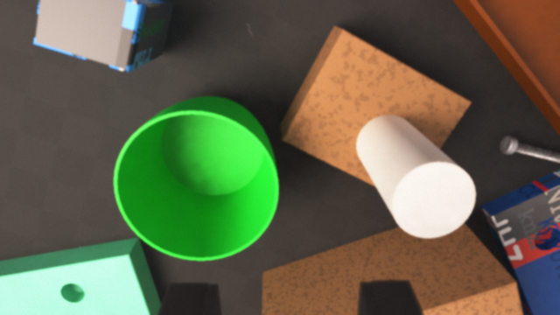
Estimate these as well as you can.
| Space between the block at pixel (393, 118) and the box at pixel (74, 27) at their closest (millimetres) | 66 |
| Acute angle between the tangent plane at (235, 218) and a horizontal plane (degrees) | 84 |
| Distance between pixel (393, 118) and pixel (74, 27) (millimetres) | 128 |
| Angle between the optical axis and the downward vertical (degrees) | 20 |
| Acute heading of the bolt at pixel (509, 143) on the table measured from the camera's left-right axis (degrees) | 15 |
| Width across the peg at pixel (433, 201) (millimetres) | 27 |
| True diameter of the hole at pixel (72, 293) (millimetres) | 13 |
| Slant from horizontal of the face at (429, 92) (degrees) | 0 |
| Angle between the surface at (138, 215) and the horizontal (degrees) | 89 |
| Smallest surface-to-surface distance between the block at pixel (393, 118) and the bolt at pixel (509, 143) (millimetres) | 39 |
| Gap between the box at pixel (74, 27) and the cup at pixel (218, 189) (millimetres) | 19 |
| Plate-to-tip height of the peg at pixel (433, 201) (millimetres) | 59 |
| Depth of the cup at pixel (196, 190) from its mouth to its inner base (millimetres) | 51 |
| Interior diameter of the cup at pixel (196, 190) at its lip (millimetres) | 63 |
